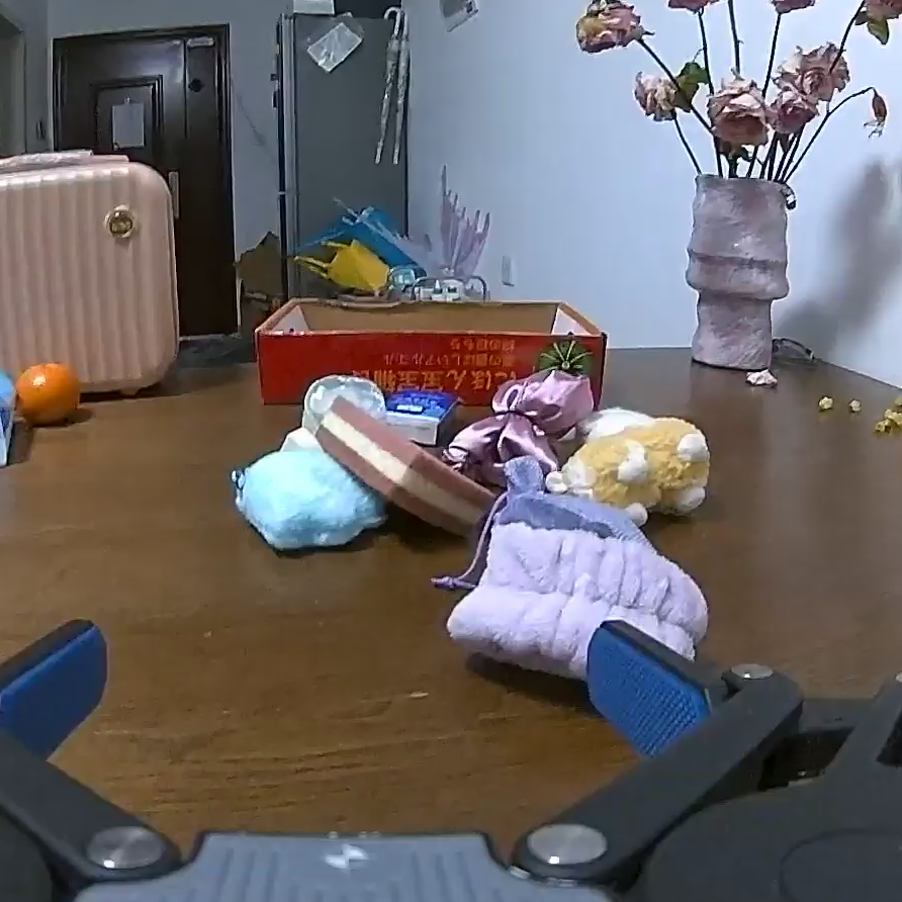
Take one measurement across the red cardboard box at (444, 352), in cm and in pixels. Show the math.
True size ~ 32.8 cm
Edge pixels: (257, 351), (604, 353)
Apparent size = sqrt((604 - 257)**2 + (353 - 351)**2) = 347 px
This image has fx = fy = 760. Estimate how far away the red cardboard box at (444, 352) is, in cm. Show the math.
Depth = focal length * true size / apparent size = 760 * 32.8 / 347 = 71.8 cm
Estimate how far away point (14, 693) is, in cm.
10.2
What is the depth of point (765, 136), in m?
0.664
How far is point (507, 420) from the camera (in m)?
0.506
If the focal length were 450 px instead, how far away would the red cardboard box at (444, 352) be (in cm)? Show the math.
Depth = focal length * true size / apparent size = 450 * 32.8 / 347 = 42.5 cm
